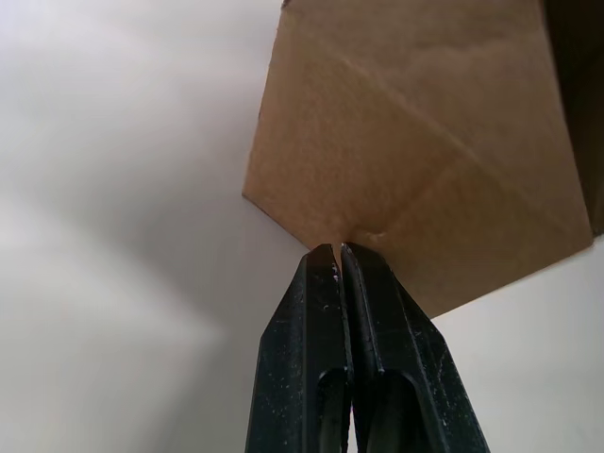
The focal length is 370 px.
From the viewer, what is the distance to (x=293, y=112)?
3.00 inches

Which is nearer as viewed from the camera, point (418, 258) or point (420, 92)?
point (420, 92)

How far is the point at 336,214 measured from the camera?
0.303 ft

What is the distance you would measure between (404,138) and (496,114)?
0.75 inches

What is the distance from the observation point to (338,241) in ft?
0.325

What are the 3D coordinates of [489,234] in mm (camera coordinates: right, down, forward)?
(36, 2, 70)

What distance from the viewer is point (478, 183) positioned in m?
0.063

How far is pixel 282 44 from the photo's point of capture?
66mm

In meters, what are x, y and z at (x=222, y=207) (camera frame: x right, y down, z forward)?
(-0.024, -0.005, 0.111)

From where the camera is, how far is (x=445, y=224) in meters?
0.074

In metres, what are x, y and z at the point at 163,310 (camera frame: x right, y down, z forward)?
(-0.035, 0.021, 0.093)

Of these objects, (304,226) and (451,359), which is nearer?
(451,359)

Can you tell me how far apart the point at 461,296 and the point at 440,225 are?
27 mm

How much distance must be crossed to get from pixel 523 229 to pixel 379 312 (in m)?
0.030

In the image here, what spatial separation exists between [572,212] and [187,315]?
0.086 meters

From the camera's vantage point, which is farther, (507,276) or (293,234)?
(293,234)

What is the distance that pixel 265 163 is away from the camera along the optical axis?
9.6 centimetres

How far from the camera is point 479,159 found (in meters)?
0.060

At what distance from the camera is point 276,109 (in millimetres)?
79

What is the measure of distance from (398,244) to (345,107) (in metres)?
0.035

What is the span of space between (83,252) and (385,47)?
8.5cm
